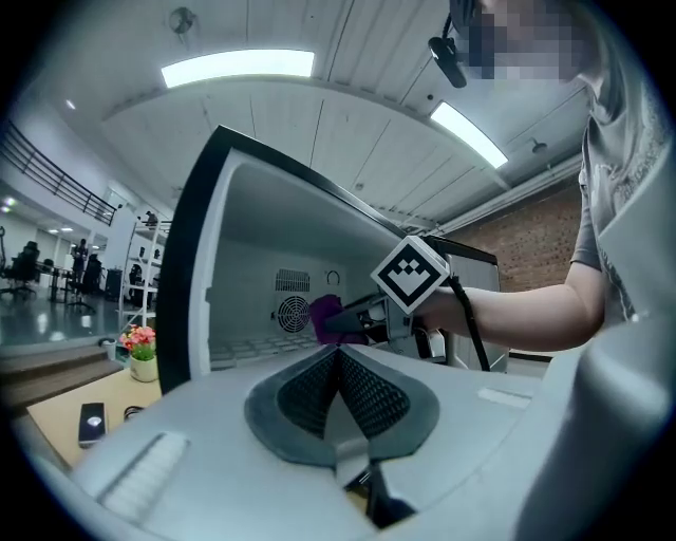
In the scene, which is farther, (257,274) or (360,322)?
(257,274)

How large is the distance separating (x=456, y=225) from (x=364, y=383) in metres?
3.810

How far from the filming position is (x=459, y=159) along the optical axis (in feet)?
5.272

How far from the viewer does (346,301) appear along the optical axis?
453 mm

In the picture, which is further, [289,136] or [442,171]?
[442,171]

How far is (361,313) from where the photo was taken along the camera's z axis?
0.213 metres

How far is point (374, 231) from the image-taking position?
0.254 meters

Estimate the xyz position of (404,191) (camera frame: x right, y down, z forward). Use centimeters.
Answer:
(117.2, -134.2, 253.0)

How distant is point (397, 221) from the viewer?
10.762 ft

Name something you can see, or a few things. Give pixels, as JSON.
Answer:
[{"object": "small flower pot", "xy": [141, 355]}, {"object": "wire shelf", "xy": [248, 349]}]

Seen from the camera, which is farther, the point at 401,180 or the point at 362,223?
the point at 401,180

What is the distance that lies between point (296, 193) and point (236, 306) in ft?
0.766

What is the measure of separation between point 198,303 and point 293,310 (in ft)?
0.876

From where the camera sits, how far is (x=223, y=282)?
0.251 meters

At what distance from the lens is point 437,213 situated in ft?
10.172

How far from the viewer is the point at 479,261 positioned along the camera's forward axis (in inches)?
15.45

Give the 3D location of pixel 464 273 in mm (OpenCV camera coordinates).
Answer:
(328, 13, 349)

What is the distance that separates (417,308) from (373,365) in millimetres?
133
